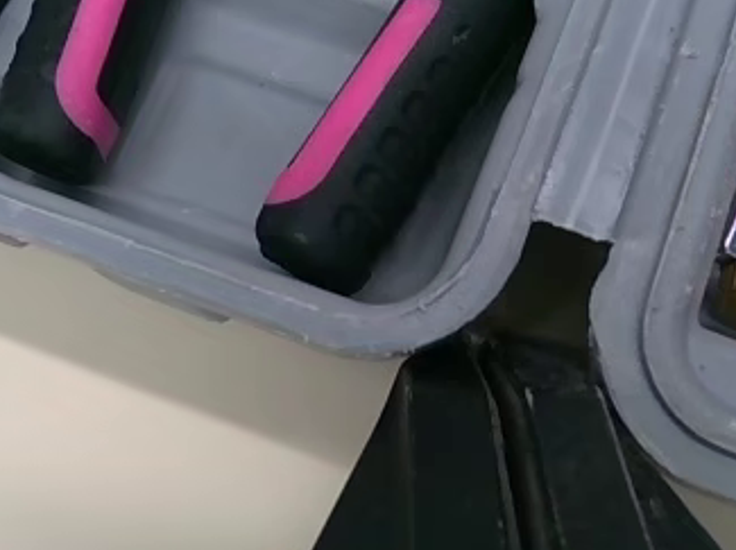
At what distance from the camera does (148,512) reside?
0.10m

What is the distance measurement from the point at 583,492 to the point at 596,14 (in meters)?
0.05

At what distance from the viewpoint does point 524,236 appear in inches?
3.24

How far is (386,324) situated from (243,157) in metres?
0.03

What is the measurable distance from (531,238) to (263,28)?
43 mm

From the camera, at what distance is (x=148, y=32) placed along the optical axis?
10.0cm

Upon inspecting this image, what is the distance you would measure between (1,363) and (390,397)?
50mm

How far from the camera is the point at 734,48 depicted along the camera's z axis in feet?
0.28

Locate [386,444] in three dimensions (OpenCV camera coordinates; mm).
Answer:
(2, 15, 79)

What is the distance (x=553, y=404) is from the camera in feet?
0.27

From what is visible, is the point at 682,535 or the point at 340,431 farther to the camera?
the point at 340,431

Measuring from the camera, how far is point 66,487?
0.10m

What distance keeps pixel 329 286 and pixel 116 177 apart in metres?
0.03

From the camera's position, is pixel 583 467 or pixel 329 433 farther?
pixel 329 433

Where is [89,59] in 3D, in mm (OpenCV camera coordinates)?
(-29, -22, 93)

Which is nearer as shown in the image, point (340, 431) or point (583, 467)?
point (583, 467)

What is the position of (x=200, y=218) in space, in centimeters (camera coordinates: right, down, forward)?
(-1.9, -0.6, 10.0)

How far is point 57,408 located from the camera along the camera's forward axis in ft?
0.34

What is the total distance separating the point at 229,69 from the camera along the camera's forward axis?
106 millimetres

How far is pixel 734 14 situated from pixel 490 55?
24 millimetres

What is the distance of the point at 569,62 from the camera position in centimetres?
8.7
